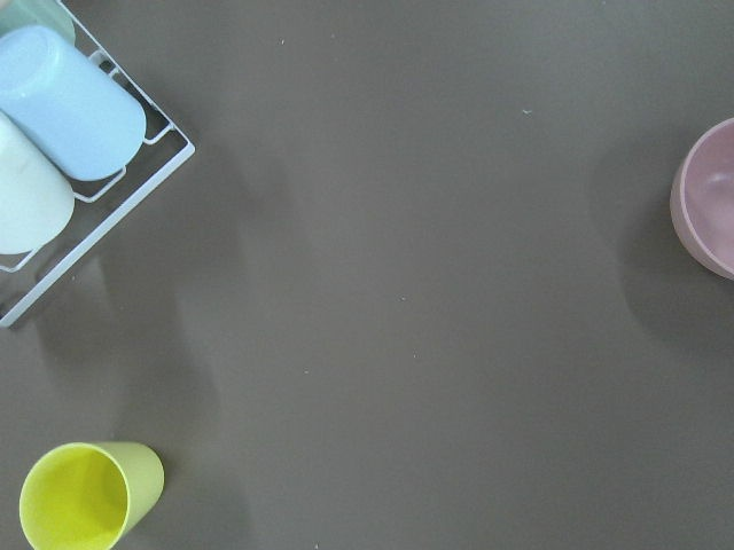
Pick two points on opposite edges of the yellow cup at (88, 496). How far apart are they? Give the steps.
Real span ≈ 9.3 cm
Opposite edges: (21, 496), (158, 496)
Span in the image = 158 - 21 = 137 px
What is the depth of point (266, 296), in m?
0.46
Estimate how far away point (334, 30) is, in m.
0.50
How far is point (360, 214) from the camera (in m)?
0.47
